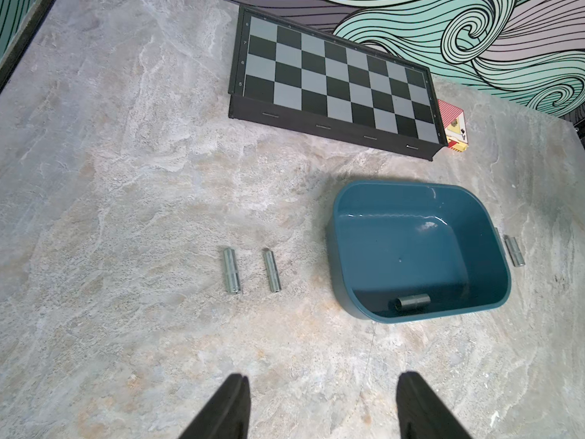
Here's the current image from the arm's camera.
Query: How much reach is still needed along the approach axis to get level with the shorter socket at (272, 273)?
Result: approx. 19.3 cm
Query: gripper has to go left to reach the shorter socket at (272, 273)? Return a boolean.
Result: true
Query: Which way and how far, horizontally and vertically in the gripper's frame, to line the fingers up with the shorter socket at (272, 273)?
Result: 6.1 cm left, 8.8 cm down
